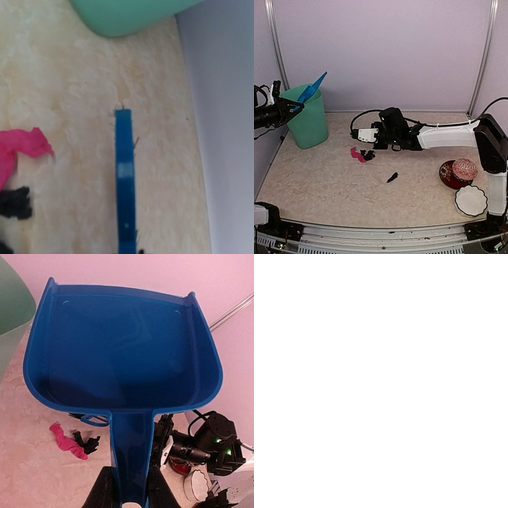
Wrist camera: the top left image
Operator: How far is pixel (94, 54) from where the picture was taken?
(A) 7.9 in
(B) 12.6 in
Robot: (B) 12.6 in
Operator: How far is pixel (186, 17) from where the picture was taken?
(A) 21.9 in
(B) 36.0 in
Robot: (A) 21.9 in
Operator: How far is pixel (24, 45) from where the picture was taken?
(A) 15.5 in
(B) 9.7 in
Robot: (B) 9.7 in
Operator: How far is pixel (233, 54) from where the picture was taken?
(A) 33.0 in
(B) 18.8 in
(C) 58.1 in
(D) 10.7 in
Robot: (B) 18.8 in
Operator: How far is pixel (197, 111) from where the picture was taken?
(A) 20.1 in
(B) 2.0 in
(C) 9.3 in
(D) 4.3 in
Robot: (A) 20.1 in
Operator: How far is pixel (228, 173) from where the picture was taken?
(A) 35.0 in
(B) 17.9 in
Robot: (B) 17.9 in
